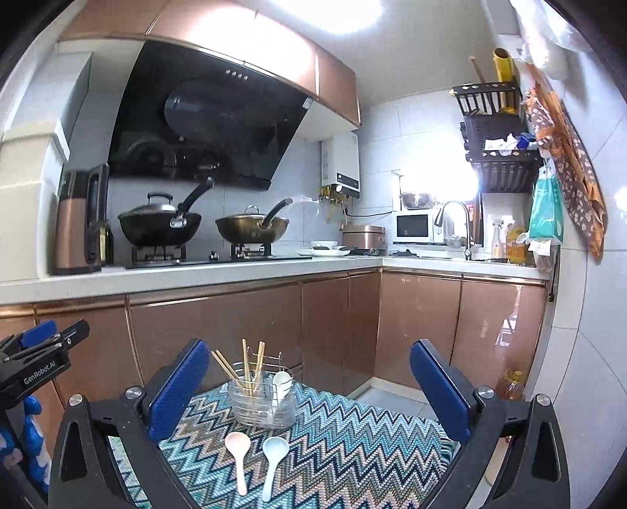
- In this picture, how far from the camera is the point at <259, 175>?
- Approx. 1.224 m
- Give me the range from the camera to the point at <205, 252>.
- Approx. 1.139 m
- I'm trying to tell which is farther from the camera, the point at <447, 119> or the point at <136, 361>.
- The point at <447, 119>
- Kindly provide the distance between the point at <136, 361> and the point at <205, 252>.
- Approx. 0.770 m
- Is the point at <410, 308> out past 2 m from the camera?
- No
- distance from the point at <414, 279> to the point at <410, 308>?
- Approx. 0.150 m
